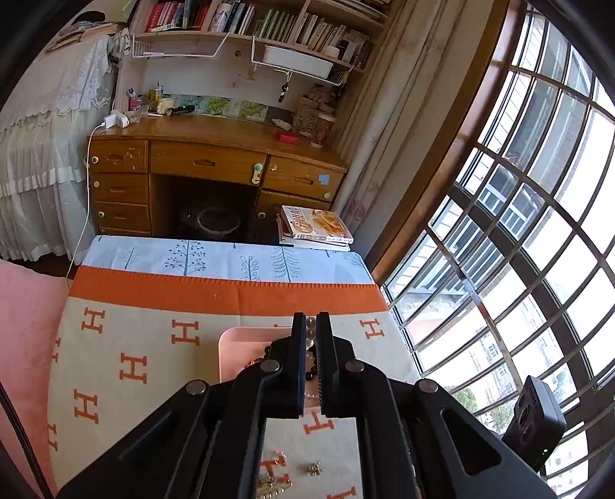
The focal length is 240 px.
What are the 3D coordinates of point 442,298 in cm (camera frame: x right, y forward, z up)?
(50.4, 76.0, -14.0)

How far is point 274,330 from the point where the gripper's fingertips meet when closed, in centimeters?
22.8

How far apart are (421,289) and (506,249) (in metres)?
0.412

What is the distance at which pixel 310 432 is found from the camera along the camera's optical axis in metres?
0.275

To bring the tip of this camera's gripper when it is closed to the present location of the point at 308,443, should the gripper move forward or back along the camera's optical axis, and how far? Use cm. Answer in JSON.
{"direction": "forward", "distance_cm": 13.1}

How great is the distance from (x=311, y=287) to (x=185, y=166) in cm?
73.7

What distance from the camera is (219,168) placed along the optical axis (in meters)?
0.852

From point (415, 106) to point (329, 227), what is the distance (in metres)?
0.615

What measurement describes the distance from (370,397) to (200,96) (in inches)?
58.54

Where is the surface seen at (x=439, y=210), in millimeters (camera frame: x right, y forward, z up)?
(524, 807, 194)

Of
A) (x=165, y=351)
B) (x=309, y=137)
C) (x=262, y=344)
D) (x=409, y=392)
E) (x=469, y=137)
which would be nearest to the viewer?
(x=409, y=392)

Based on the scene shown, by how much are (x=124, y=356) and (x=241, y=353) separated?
191mm

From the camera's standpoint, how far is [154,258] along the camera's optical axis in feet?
1.316

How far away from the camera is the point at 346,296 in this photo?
49.8cm

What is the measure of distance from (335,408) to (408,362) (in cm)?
43.1

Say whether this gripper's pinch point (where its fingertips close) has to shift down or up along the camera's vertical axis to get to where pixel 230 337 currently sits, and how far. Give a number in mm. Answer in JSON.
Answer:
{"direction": "down", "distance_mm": 81}

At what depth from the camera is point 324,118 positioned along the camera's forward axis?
3.134ft

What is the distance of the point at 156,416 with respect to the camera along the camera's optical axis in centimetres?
4.9

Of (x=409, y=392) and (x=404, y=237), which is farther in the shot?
(x=404, y=237)

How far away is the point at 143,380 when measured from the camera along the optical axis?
0.243 m

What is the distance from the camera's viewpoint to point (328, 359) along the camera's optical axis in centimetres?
8.4

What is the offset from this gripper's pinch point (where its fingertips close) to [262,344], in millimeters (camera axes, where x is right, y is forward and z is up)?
(-70, 227, -100)

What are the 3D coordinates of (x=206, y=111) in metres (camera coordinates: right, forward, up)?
(-0.573, 1.081, 0.860)

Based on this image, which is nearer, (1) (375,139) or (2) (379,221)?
(1) (375,139)

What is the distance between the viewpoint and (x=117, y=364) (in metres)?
0.240

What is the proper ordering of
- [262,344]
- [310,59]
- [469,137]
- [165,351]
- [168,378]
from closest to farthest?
[168,378] < [165,351] < [262,344] < [469,137] < [310,59]

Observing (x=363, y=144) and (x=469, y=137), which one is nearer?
(x=469, y=137)
